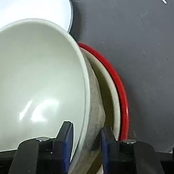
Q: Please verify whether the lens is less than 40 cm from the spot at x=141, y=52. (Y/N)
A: Y
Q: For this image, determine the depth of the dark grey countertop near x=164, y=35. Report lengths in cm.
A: 28.9
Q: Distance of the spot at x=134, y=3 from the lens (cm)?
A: 32.1
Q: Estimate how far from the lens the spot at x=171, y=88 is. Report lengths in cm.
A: 25.9
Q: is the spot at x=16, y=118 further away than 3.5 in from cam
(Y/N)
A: Y
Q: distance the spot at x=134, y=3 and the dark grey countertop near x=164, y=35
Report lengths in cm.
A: 6.8
